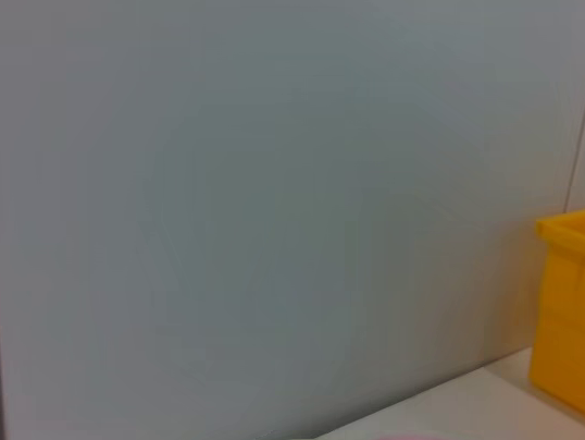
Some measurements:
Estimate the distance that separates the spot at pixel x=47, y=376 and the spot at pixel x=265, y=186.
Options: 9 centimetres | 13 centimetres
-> 13 centimetres
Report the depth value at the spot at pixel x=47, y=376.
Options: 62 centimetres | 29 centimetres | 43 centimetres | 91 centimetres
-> 29 centimetres
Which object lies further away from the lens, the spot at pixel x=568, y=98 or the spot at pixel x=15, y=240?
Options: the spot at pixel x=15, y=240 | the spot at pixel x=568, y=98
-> the spot at pixel x=568, y=98
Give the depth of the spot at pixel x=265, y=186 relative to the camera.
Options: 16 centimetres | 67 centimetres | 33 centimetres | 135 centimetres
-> 33 centimetres
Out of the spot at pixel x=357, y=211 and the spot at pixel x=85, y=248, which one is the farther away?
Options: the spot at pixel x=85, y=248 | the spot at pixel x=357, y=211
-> the spot at pixel x=357, y=211
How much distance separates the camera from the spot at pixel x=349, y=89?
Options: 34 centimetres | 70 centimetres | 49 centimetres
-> 34 centimetres
